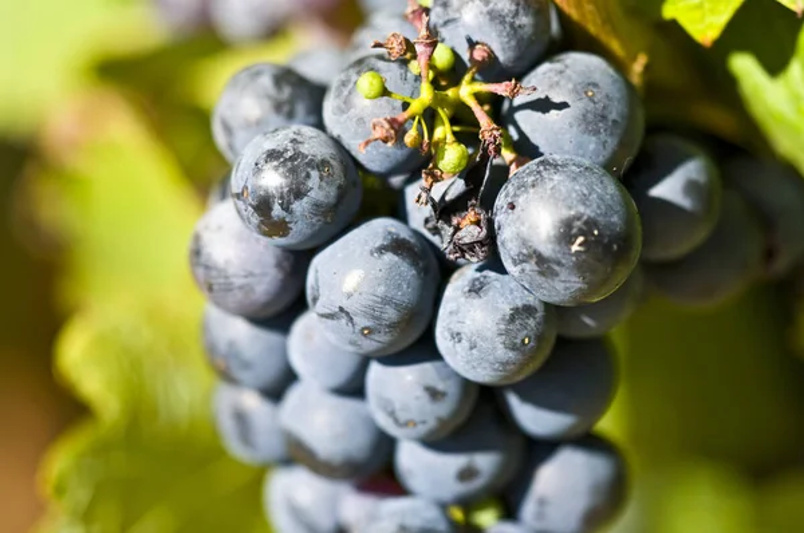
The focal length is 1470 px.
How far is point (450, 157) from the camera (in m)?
0.141
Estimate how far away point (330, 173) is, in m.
0.146
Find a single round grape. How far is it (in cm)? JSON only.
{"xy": [567, 231], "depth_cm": 13.7}
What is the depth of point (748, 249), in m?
0.172
